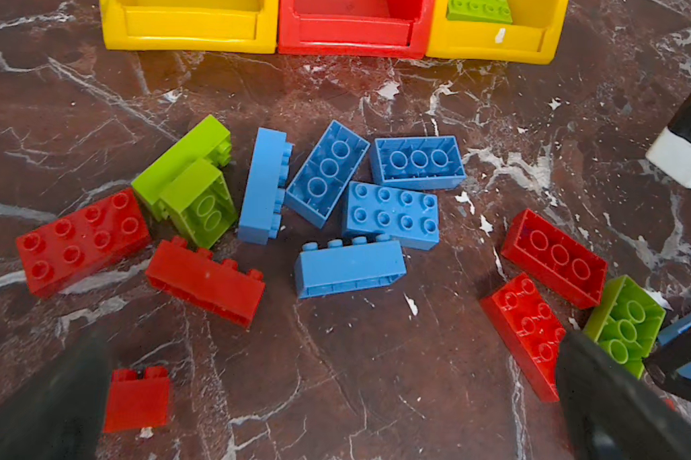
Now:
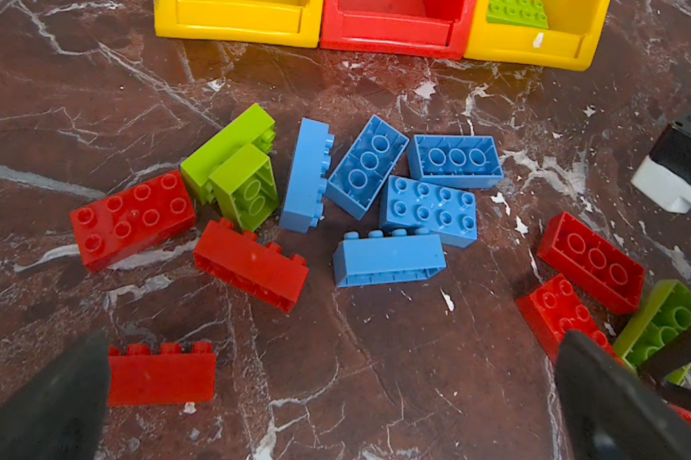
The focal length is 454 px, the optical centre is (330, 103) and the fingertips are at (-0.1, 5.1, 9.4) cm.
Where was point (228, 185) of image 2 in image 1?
[179, 202]
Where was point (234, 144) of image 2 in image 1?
[187, 159]
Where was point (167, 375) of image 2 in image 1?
[121, 402]
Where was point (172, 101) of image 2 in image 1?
[126, 115]
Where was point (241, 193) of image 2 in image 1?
[194, 209]
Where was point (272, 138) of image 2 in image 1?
[229, 149]
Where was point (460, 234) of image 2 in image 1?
[421, 237]
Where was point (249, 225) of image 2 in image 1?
[204, 241]
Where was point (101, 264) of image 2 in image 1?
[51, 290]
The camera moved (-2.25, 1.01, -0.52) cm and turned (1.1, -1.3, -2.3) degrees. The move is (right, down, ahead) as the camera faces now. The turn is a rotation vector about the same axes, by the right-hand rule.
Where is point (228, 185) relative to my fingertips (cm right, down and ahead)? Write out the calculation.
Match in image 1: (179, 202)
Lens distortion: small
Corrected for the turn = (179, 202) rotated by (-1.1, 1.3, 2.3) degrees = (186, 204)
Shift in x = 186 - 228 = -42 px
Pixels from centre = 186 - 330 = -144 px
Depth = (focal length * move right - pixels from centre * move ahead) / shift = (454 * (-2.25) - (-144) * (-0.52)) / (-42) = (-1021.5 - 74.88) / (-42) = -1096.38 / (-42) = 26.1 cm
Right of the camera ≈ -5.8 cm
Down from the camera ≈ 4.4 cm
Offset = (right, down, depth) - fingertips = (-5.8, 4.4, 26.1) - (-0.1, 5.1, 9.4) = (-5.7, -0.7, 16.7) cm
Is that point where the fingertips would close? no
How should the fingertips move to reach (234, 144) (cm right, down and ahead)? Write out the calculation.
Match in image 1: (187, 159)
Lens distortion: small
Corrected for the turn = (187, 159) rotated by (-1.1, 1.3, 2.3) degrees = (196, 162)
Shift in x = 196 - 234 = -38 px
Pixels from centre = 196 - 330 = -134 px
Depth = (focal length * move right - pixels from centre * move ahead) / shift = (454 * (-2.25) - (-134) * (-0.52)) / (-38) = (-1021.5 - 69.68) / (-38) = -1091.18 / (-38) = 28.7 cm
Right of the camera ≈ -6.1 cm
Down from the camera ≈ 2.4 cm
Offset = (right, down, depth) - fingertips = (-6.1, 2.4, 28.7) - (-0.1, 5.1, 9.4) = (-6.0, -2.7, 19.3) cm
Is that point where the fingertips would close? no
